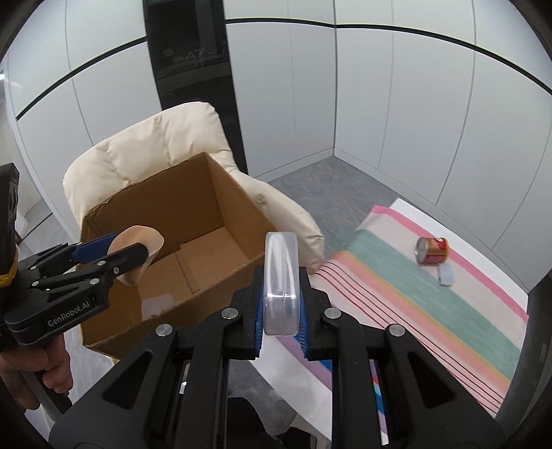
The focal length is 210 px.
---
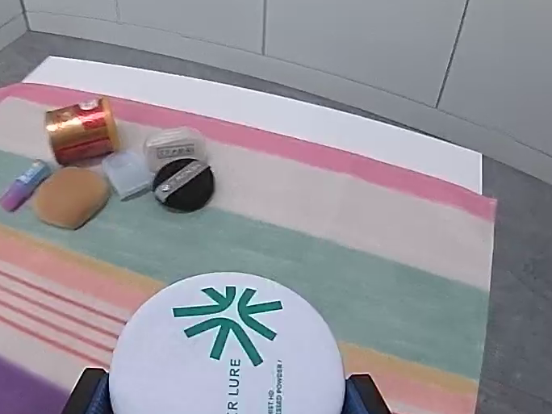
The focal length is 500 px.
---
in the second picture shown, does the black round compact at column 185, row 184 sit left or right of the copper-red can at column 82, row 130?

right

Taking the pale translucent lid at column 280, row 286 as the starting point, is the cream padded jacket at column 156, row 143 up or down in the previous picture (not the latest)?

up

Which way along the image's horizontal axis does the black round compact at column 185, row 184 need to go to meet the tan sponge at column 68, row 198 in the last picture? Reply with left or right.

left

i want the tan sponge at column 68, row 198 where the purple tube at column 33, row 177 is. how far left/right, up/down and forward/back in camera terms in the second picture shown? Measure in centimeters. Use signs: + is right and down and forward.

[-4.0, -2.3, 1.3]

